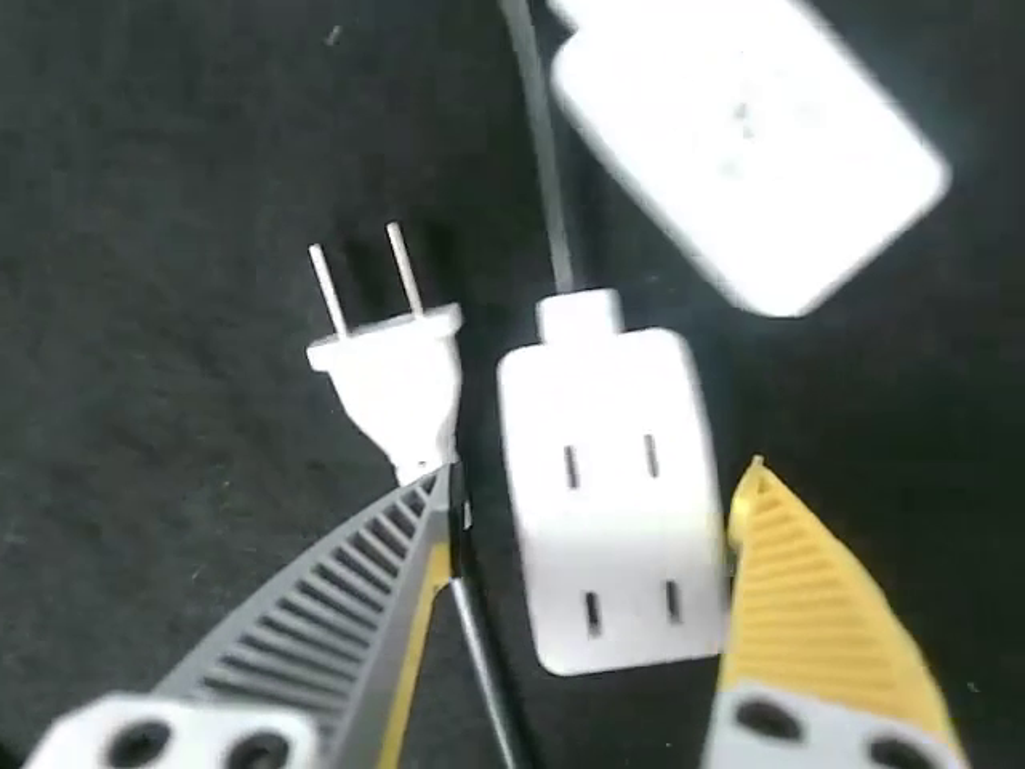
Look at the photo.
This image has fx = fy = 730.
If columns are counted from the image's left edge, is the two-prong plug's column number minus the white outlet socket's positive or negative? negative
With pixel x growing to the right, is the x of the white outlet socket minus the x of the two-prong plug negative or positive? positive
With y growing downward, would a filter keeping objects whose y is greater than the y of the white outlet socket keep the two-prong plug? no
